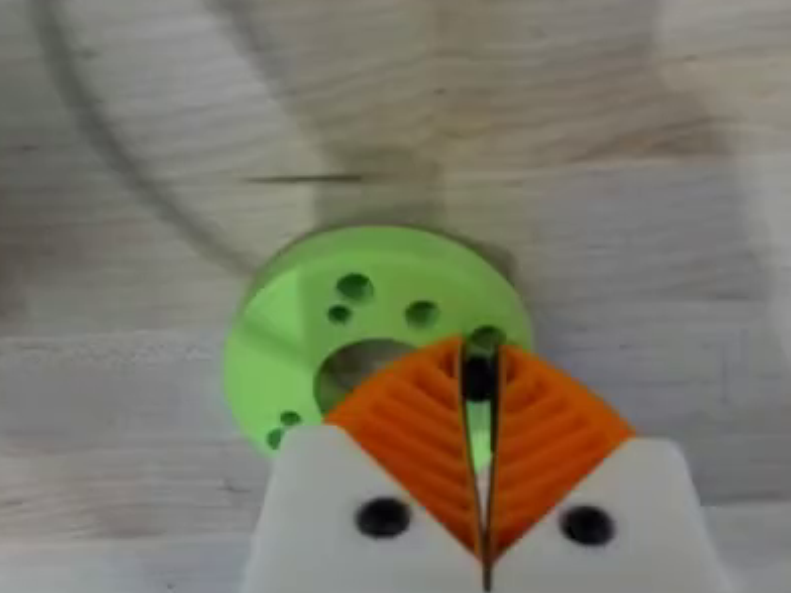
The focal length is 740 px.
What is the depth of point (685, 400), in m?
0.240
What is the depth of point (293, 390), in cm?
21.4
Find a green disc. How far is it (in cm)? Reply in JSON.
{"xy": [370, 285], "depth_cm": 19.4}
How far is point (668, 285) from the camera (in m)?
0.215
